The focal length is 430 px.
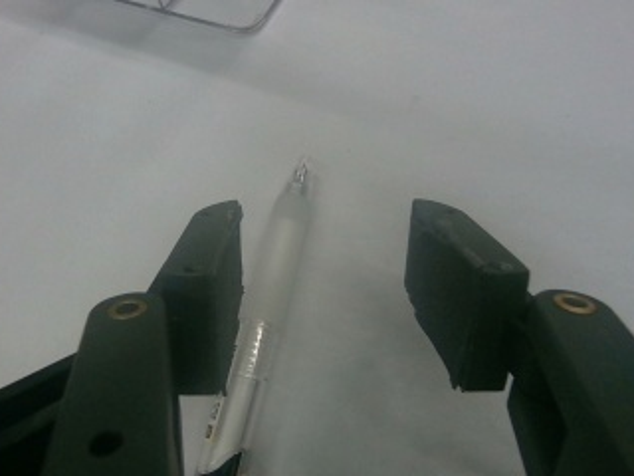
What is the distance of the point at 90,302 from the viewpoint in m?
0.125

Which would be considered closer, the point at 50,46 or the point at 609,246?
the point at 609,246

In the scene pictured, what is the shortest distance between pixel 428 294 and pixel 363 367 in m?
0.034

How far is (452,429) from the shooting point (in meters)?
0.108

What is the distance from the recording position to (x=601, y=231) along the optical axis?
129mm

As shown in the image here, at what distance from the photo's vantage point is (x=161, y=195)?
0.140m

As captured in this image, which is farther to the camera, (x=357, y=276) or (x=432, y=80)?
(x=432, y=80)

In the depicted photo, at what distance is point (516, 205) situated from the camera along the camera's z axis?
134 mm

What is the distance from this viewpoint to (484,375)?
0.080 meters

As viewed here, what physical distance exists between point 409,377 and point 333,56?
4.63 inches

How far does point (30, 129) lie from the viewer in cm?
15.4

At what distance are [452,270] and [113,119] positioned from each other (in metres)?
0.133

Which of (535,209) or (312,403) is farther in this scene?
(535,209)

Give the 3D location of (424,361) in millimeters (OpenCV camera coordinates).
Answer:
(28, 33, 115)

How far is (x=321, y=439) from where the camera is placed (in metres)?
0.108

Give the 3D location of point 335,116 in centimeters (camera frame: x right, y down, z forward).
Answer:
(0.6, -4.3, 15.1)

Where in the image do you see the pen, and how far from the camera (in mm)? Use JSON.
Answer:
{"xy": [270, 298], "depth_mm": 122}

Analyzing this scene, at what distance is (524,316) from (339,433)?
0.188 feet
